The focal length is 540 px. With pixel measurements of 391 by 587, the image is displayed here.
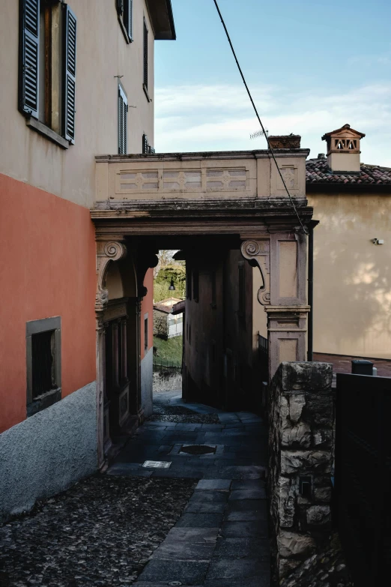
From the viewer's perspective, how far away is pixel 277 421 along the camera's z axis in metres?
4.44

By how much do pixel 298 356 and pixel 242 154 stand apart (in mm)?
3282

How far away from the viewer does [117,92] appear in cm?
1068

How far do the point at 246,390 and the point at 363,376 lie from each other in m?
12.7

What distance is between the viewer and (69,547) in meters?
5.33

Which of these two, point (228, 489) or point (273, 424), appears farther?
point (228, 489)

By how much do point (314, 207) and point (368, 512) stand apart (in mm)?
15670

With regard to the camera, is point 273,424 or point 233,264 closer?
point 273,424

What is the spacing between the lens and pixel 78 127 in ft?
25.8

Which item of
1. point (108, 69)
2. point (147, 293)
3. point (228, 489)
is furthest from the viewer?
point (147, 293)

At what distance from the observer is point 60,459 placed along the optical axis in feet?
23.3

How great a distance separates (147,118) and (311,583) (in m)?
14.5

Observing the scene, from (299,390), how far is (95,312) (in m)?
5.19

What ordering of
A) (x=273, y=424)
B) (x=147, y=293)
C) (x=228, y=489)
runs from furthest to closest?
1. (x=147, y=293)
2. (x=228, y=489)
3. (x=273, y=424)

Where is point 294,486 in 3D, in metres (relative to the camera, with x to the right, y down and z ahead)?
(0.75, 1.46, 4.07)

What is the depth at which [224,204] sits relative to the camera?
8.41 m

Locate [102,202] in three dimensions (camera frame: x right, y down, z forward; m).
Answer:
(-1.50, -1.46, 8.68)

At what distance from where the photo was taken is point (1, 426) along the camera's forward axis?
5465mm

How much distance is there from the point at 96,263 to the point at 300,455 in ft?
18.0

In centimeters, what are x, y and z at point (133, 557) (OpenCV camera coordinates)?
(-60, 256, 523)

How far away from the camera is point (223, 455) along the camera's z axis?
392 inches

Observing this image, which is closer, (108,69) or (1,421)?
(1,421)

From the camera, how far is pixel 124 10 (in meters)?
11.4
